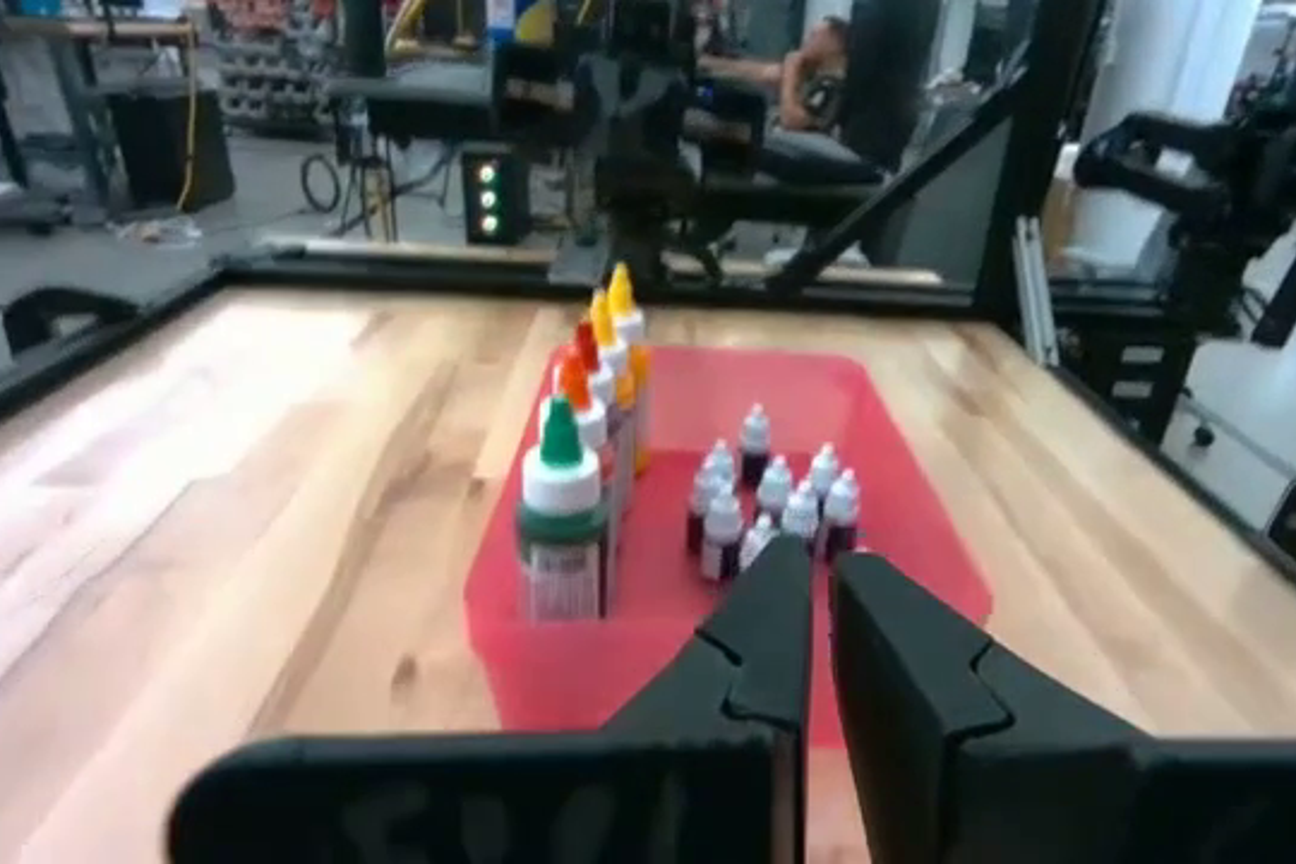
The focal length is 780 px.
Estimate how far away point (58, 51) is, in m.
2.697
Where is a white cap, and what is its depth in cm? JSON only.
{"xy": [754, 428], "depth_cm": 43.8}
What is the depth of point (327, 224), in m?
2.949
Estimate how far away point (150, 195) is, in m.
2.925
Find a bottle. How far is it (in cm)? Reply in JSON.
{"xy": [562, 514], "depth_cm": 27.2}
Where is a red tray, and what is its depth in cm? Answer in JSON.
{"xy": [567, 668], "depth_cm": 26.1}
